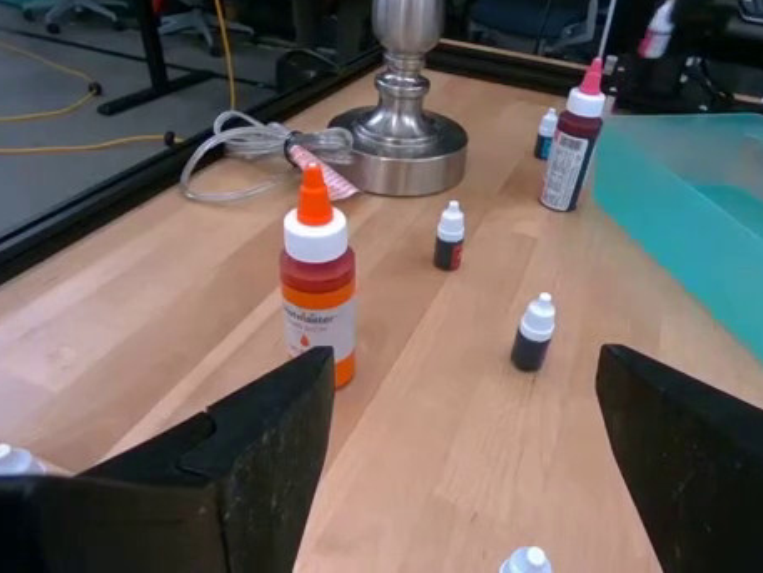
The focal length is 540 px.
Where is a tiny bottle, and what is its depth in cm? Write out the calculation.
Position in the image: (453, 219)
Edges: (445, 270), (454, 200)
Size in pixels = sqrt((454 - 445)**2 + (270 - 200)**2) = 71 px
Real size ~ 4.9 cm
Distance from the camera = focal length * real size / size in pixels = 540 * 4.9 / 71 = 37.3 cm
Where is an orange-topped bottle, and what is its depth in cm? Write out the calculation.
Position in the image: (314, 256)
Edges: (281, 276), (354, 276)
Size in pixels = 354 - 281 = 73 px
Real size ~ 3.3 cm
Distance from the camera = focal length * real size / size in pixels = 540 * 3.3 / 73 = 24.4 cm
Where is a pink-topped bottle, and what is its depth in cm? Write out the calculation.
Position in the image: (578, 127)
Edges: (552, 209), (599, 61)
Size in pixels = sqrt((599 - 552)**2 + (209 - 61)**2) = 155 px
Real size ~ 11.9 cm
Distance from the camera = focal length * real size / size in pixels = 540 * 11.9 / 155 = 41.5 cm
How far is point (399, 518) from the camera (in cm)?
23.2
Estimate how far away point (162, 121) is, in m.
2.732
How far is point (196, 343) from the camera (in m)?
0.303
